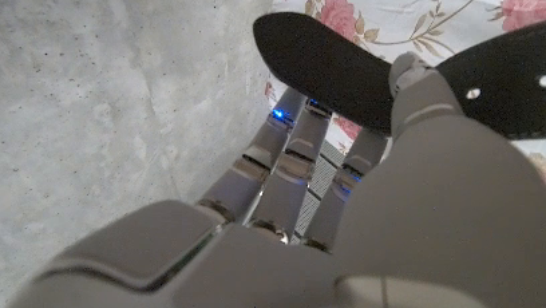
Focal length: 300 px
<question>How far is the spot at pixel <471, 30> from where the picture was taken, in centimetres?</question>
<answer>34.8</answer>
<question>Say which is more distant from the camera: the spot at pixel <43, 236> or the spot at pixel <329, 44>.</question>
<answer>spot at pixel <43, 236></answer>
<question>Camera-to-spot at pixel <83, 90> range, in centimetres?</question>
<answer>57.4</answer>
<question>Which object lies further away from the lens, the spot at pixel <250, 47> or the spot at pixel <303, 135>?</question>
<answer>spot at pixel <250, 47></answer>
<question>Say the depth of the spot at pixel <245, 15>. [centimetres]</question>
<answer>75.7</answer>
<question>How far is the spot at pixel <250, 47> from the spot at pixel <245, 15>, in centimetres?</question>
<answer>9.1</answer>
